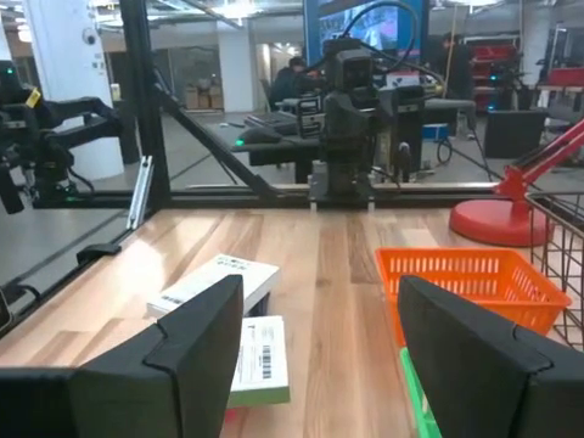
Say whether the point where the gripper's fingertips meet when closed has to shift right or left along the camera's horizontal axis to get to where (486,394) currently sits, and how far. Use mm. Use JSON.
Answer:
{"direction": "right", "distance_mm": 25}

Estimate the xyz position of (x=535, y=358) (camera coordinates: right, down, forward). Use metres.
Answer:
(0.039, 0.022, 0.063)

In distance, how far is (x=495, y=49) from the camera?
3.803 m

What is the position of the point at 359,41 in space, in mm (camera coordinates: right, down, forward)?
(102, -267, 599)

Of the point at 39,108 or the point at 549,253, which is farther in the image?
the point at 39,108

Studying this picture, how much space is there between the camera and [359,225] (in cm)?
67.1

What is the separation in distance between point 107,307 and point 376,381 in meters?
0.311

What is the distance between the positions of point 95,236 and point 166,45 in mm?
3725

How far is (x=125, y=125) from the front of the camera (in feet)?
3.307

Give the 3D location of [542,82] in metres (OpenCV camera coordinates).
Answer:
(2.339, -1.281, 3.720)

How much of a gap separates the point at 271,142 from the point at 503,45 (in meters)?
3.665

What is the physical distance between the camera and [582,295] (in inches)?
16.86

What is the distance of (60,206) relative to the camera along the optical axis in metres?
0.825

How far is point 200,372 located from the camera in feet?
0.229

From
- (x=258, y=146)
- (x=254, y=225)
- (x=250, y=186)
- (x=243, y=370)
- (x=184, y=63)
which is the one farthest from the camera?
(x=184, y=63)

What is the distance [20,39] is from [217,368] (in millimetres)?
5391

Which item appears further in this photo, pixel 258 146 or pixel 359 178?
pixel 258 146

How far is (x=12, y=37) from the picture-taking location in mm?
4158

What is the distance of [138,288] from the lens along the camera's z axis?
1.607 feet

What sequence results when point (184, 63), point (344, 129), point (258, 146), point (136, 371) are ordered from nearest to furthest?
point (136, 371) < point (344, 129) < point (258, 146) < point (184, 63)

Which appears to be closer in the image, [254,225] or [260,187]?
[254,225]

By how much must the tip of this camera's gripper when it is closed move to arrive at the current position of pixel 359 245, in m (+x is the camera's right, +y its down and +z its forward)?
(0.093, 0.020, 0.491)

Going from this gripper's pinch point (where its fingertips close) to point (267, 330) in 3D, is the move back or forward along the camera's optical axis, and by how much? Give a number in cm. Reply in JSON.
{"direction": "forward", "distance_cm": 20.6}

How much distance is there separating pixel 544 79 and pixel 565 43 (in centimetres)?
32.4

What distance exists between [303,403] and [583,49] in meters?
4.389

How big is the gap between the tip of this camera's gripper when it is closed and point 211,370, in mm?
43

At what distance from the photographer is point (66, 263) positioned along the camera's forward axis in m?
0.582
